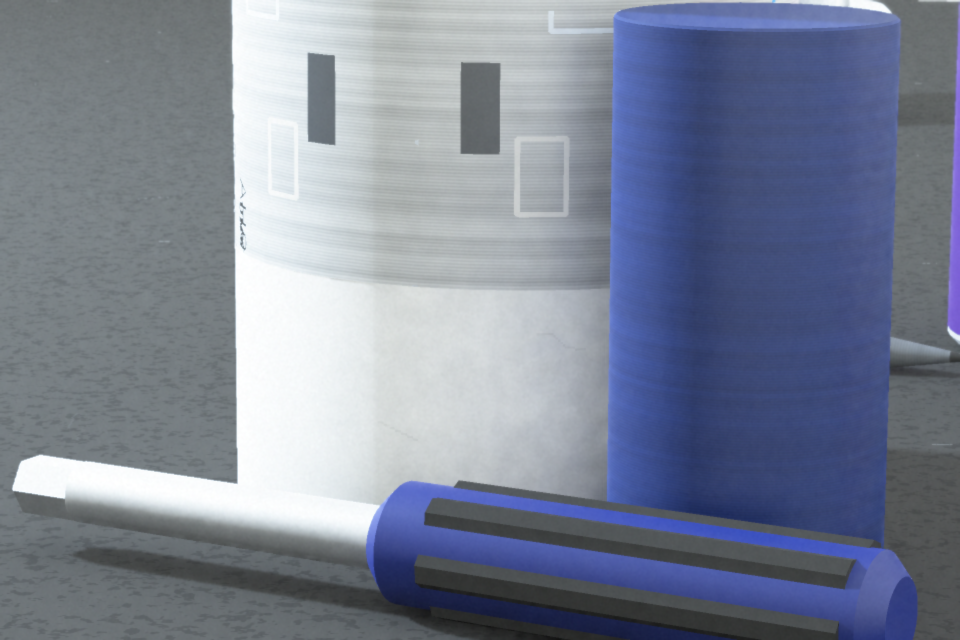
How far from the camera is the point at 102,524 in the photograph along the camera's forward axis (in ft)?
1.444

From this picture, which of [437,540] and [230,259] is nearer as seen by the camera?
[437,540]

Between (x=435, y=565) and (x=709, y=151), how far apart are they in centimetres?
6.6

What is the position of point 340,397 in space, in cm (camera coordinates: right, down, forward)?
(-2.1, 1.2, 44.9)

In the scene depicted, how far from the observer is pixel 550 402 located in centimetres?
44.0

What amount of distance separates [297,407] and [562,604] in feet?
0.244

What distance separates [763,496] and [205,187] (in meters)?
0.410

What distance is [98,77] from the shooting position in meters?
1.044

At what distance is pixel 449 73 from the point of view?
0.432 meters

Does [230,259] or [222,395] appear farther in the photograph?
[230,259]

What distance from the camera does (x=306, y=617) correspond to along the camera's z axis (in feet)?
1.360

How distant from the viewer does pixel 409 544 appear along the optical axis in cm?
40.8

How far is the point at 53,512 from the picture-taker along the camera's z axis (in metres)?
0.444

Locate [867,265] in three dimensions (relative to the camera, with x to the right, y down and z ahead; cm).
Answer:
(5.2, -0.7, 40.8)

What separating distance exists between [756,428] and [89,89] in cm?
63.4

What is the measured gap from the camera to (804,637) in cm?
37.9

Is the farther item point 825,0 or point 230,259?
point 825,0
